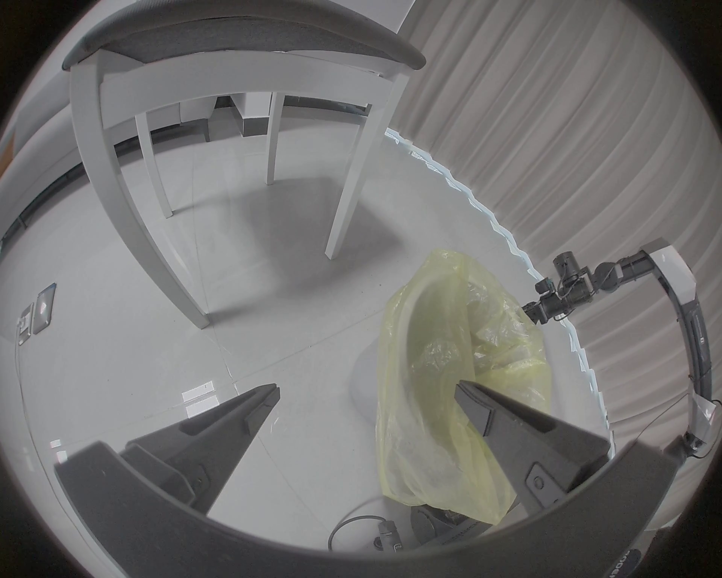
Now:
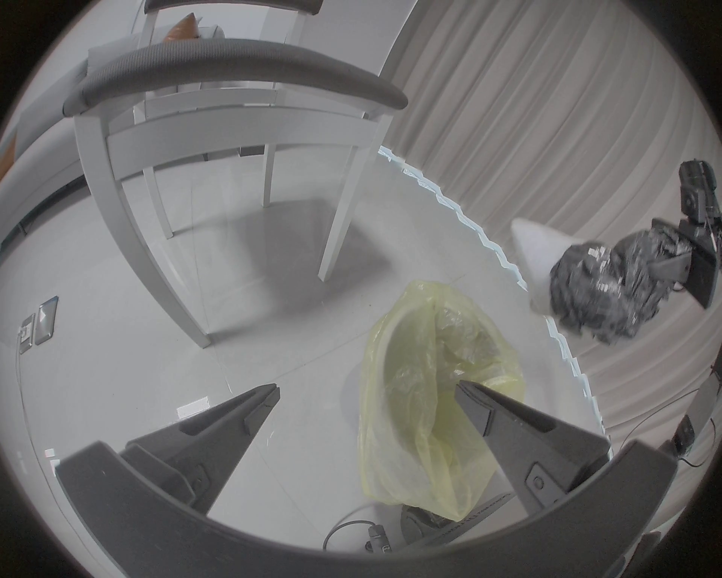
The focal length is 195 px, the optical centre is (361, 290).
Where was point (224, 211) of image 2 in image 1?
[226, 190]
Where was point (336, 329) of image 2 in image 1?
[344, 309]
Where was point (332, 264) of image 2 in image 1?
[340, 240]
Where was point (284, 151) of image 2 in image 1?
[289, 131]
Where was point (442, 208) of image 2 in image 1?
[453, 191]
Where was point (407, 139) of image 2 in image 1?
[415, 120]
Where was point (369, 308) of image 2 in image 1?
[379, 288]
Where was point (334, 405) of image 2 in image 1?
[342, 390]
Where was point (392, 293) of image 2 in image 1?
[403, 274]
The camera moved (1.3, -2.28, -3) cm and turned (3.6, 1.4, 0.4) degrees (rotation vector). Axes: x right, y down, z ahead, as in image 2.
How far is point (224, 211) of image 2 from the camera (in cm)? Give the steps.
In image 1: (226, 190)
Lens distortion: too large to triangulate
Depth by eye: about 53.5 cm
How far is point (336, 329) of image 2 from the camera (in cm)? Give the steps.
In image 1: (344, 309)
Lens distortion: small
Without the rotation = (344, 309) rotated by (-3.6, -1.4, -0.4) degrees = (339, 322)
Disparity in y = 322 - 329 = -7 px, too small to triangulate
Depth by eye: about 46.1 cm
